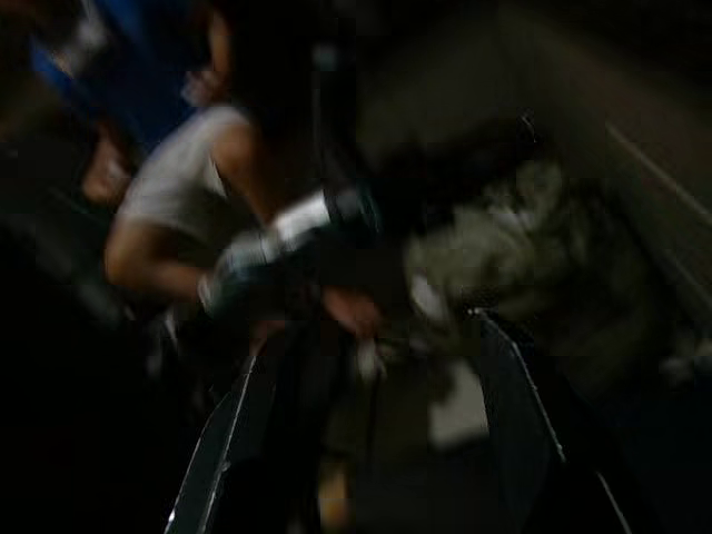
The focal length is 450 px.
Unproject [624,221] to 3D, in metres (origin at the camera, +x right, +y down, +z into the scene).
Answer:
(0.534, -0.071, 0.902)

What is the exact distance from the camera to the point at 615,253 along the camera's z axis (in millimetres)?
901

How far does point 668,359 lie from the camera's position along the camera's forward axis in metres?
0.896

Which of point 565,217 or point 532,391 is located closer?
point 532,391

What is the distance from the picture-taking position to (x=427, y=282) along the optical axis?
3.371 ft

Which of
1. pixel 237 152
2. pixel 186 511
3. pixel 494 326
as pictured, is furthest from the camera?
pixel 237 152

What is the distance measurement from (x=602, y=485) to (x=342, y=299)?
2.643 ft

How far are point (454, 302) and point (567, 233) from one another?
26.8 cm

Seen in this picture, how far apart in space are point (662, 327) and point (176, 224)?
1050 mm

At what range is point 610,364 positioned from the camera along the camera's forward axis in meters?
0.908

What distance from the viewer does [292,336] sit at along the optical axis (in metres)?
0.092

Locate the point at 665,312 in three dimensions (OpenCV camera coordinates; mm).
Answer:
(613, 109, 895)

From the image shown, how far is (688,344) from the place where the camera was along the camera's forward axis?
2.959 ft

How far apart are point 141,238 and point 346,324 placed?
1.671 feet

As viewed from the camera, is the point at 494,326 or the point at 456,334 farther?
the point at 456,334

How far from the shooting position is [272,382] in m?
0.078

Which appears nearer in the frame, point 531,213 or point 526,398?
point 526,398

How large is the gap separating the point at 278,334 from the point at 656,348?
101.5 centimetres

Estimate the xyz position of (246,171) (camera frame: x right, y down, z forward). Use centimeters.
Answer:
(-21.9, -16.8, 87.8)

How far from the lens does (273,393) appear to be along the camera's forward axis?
0.076m

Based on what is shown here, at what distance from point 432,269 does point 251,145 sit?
1.563 ft

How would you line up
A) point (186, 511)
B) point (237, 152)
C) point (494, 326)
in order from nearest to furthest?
point (186, 511), point (494, 326), point (237, 152)

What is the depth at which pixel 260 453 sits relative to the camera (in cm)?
6.5
